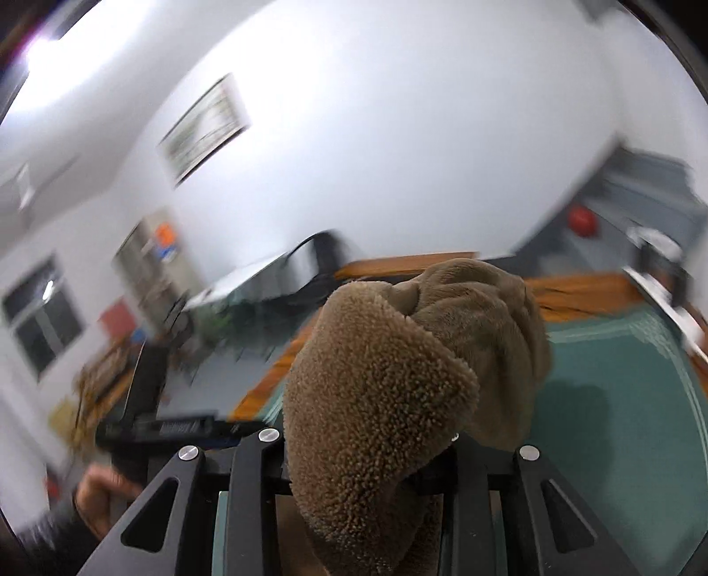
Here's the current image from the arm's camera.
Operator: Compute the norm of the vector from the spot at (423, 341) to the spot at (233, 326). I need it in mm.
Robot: 3033 mm
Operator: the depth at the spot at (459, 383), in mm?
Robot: 63 mm from the camera.
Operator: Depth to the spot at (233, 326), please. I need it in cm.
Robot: I'd estimate 275.2 cm.
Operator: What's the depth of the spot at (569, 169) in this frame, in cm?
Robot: Around 121.4 cm.
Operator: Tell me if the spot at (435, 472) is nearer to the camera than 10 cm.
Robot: Yes.
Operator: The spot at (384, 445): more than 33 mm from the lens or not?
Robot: Yes.
